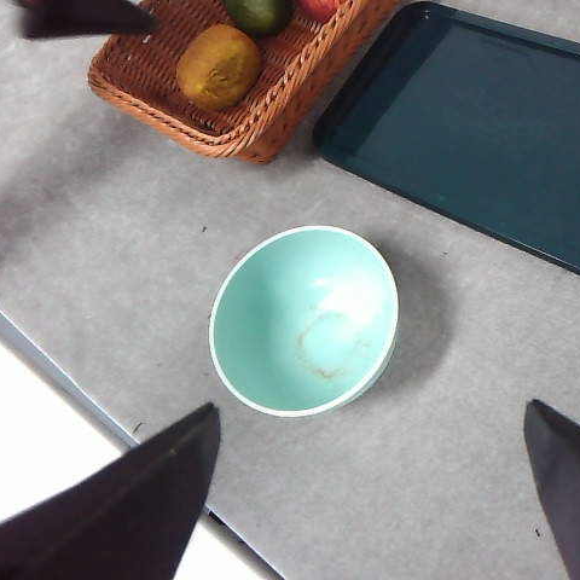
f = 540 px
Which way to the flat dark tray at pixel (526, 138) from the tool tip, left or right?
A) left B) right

B

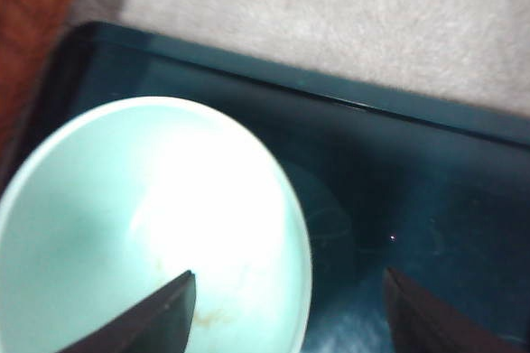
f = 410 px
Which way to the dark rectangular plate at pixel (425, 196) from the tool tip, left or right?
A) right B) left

A

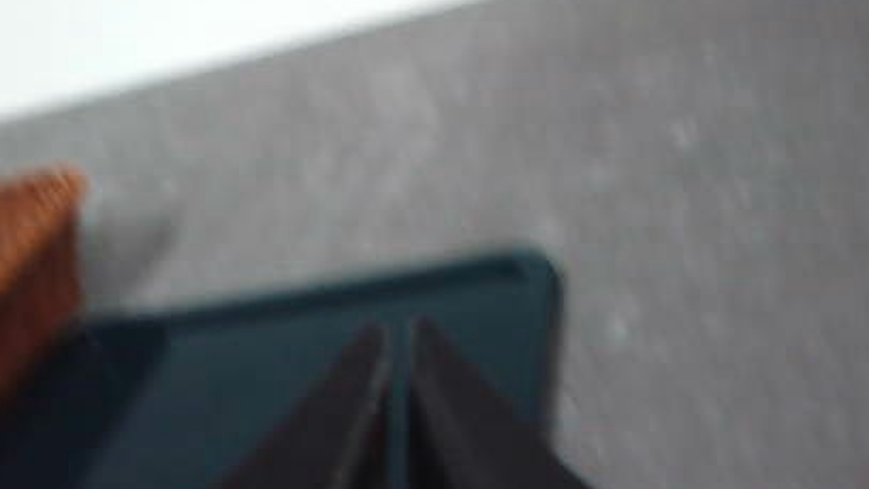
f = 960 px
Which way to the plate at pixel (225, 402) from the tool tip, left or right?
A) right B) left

B

